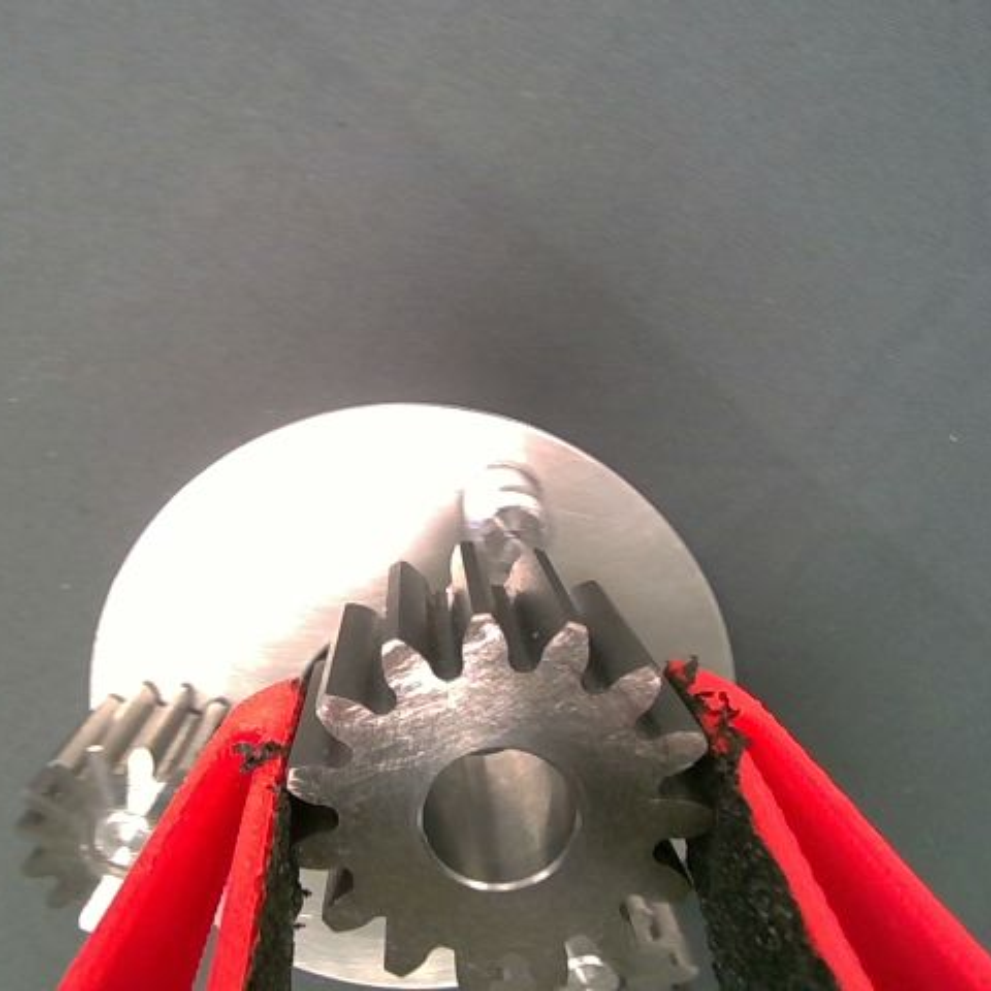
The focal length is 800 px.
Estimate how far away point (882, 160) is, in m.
0.148
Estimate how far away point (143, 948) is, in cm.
6.2
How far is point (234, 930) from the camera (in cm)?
6.1
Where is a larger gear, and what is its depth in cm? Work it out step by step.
Location: (498, 742)
Endpoints: (289, 772), (694, 761)
Apparent size = sqrt((694 - 289)^2 + (772 - 761)^2) = 405 px
Actual size ≈ 3.8 cm
Distance from the camera = focal length * actual size / apparent size = 800 * 3.8 / 405 = 7.5 cm
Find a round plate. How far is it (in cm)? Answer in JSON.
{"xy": [232, 587], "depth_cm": 16.0}
